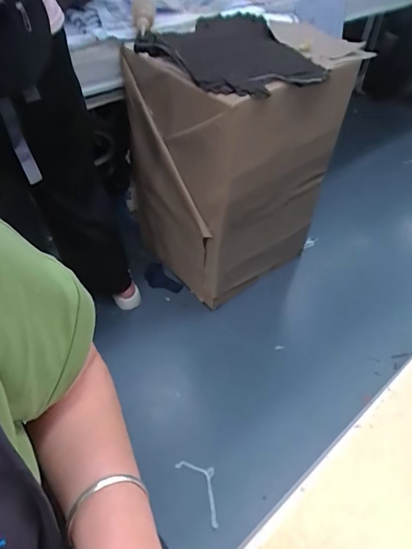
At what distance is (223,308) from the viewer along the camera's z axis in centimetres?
138.4

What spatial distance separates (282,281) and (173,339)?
0.510 metres

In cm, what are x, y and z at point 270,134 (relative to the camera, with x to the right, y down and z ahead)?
(16.1, -35.2, 100.1)

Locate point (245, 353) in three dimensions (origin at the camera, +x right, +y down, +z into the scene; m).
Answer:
(0.130, 0.259, 1.304)

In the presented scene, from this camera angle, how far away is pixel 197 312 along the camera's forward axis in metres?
1.386

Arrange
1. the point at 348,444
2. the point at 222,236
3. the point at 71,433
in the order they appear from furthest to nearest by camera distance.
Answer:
the point at 222,236, the point at 348,444, the point at 71,433

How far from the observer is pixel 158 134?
104.8 centimetres

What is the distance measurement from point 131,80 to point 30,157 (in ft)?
1.398

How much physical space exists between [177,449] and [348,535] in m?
0.919

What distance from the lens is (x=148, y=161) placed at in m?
1.152

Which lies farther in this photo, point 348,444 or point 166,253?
point 166,253

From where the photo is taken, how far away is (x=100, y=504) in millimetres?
267

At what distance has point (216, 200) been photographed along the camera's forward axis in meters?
1.094

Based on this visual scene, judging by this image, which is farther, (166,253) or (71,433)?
(166,253)

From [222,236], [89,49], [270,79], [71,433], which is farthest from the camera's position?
[222,236]

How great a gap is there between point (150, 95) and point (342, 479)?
935 mm

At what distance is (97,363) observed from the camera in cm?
36.0

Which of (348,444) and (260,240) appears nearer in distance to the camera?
(348,444)

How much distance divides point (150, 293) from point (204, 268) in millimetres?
286

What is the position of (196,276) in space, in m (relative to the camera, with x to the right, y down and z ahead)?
(-0.030, 0.006, 1.306)

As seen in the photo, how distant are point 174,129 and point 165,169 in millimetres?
130

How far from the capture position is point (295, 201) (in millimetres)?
1294

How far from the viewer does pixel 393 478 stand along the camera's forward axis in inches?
13.43
